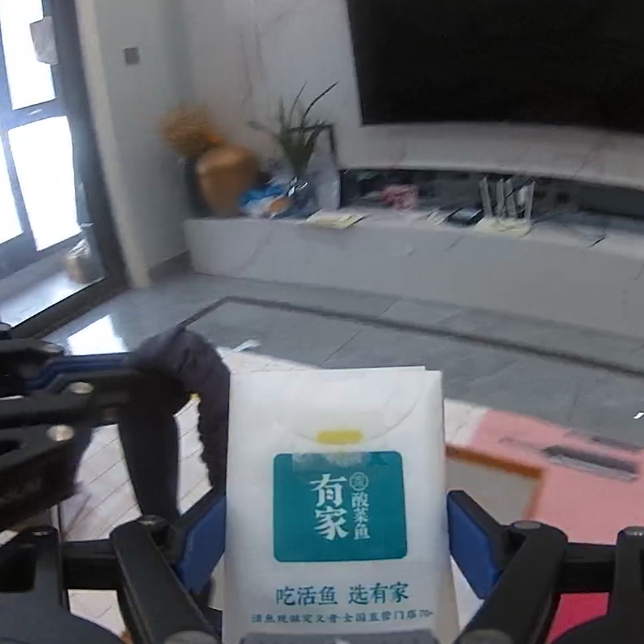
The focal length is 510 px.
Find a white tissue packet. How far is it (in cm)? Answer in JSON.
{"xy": [338, 528], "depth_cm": 11.7}
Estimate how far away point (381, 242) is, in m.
1.928
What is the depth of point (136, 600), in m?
0.064
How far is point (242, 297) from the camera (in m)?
2.251
